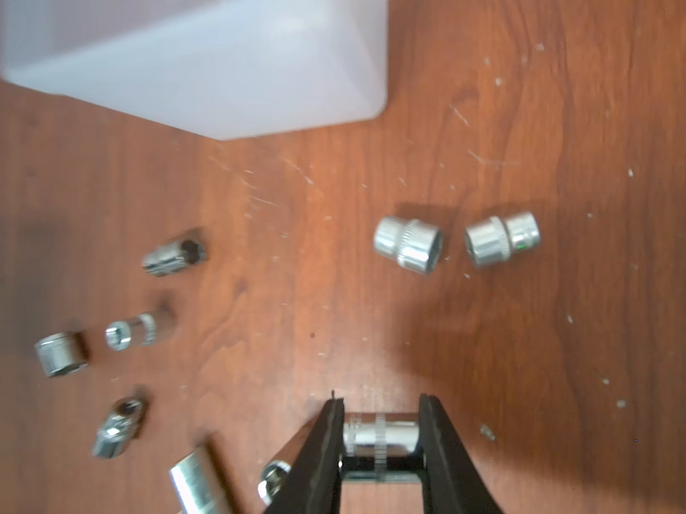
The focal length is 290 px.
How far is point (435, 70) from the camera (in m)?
0.121
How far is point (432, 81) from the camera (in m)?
0.121
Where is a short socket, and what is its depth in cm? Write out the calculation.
Pixel: (407, 241)
Endpoints: (400, 265), (416, 219)
Size in the image = sqrt((416 - 400)**2 + (265 - 219)**2) = 49 px
Physical size ~ 1.7 cm
Distance = focal length * physical size / size in the image = 290 * 1.7 / 49 = 10.1 cm
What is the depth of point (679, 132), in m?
0.097
